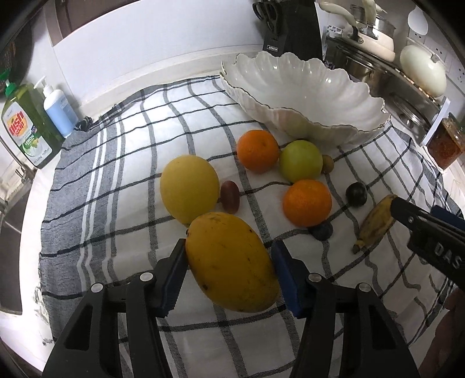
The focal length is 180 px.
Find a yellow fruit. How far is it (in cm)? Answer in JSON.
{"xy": [189, 189], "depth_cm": 14.3}
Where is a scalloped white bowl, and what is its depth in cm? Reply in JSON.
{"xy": [305, 87], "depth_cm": 29.5}
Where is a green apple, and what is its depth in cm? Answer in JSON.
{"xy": [301, 161], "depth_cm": 16.6}
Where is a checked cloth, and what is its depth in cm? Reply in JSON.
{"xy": [131, 174], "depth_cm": 21.2}
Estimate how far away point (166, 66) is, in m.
0.328
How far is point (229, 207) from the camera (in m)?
0.172
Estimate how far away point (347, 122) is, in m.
0.243
